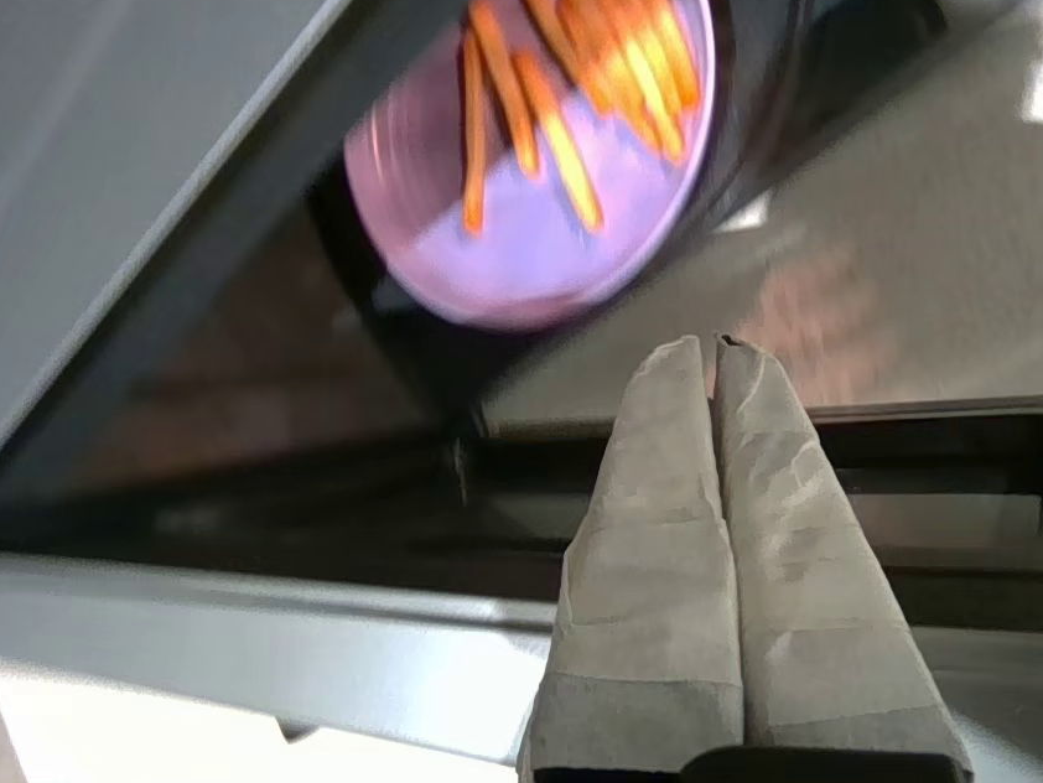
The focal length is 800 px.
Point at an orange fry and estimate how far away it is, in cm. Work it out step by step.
Pixel: (574, 176)
Edge pixels: (522, 52), (596, 229)
Apparent size = √((596 − 522)² + (229 − 52)²) = 192 px
Actual size ≈ 8.5 cm
Distance from the camera = focal length × actual size / apparent size = 800 × 8.5 / 192 = 35.4 cm
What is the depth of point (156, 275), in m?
0.178
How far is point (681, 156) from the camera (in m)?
0.333
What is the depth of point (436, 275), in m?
0.396
